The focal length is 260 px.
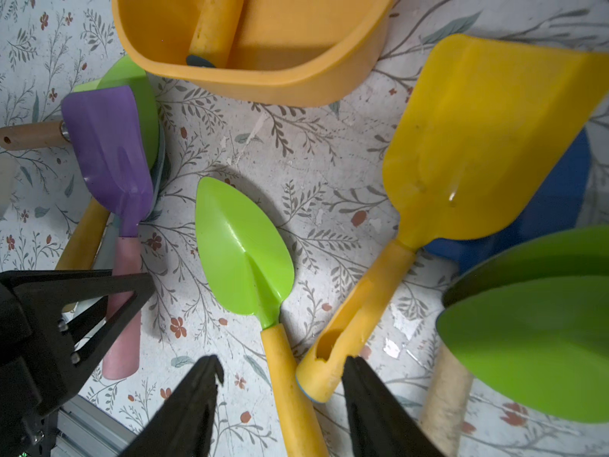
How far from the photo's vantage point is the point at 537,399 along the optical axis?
13.7cm

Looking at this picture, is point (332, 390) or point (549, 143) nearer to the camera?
point (549, 143)

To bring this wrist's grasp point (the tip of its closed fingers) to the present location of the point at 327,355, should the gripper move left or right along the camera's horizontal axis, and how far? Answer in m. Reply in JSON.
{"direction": "right", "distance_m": 0.021}

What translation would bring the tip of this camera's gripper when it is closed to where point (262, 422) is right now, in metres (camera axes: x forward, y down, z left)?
(0.103, 0.091, 0.025)

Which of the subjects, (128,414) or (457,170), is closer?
(457,170)

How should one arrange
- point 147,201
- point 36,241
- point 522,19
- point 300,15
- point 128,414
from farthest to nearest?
point 36,241, point 128,414, point 147,201, point 300,15, point 522,19

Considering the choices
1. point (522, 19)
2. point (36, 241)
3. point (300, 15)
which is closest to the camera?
point (522, 19)

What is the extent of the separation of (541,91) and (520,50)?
0.020 m

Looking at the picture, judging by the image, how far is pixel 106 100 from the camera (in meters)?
0.185

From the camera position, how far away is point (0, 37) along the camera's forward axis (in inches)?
11.31

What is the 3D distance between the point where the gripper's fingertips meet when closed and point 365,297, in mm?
74

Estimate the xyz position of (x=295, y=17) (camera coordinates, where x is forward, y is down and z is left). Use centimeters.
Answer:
(17.6, -13.7, 0.7)

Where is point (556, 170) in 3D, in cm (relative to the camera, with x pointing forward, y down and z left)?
(14.0, -2.8, -12.6)

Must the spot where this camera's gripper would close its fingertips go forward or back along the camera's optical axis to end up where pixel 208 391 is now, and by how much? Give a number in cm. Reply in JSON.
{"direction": "back", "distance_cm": 2.2}

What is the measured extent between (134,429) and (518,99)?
37.6 cm

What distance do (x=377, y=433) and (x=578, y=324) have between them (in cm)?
11.9

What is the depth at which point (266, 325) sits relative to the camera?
18.1 centimetres

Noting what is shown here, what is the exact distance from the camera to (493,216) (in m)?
0.136

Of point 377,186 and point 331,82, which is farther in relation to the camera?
point 377,186

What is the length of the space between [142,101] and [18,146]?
169 millimetres

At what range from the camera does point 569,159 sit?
5.46 inches

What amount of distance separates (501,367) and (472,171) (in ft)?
0.300

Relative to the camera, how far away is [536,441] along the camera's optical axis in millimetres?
151

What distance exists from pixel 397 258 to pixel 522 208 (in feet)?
0.191

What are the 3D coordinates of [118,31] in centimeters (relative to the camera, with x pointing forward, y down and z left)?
(14.1, -10.9, 11.1)

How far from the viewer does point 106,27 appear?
9.17 inches

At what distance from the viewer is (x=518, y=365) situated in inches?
5.29
